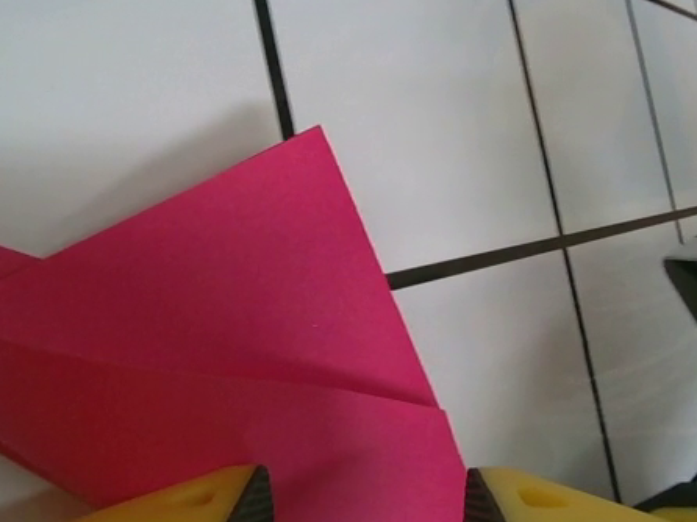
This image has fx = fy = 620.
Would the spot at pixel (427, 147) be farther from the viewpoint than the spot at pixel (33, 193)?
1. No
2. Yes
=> 2
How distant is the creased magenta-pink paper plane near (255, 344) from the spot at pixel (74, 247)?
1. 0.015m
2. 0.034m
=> 2
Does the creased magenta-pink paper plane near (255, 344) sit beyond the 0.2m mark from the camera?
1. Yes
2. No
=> 2
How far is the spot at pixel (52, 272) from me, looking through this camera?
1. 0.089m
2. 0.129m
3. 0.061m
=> 1
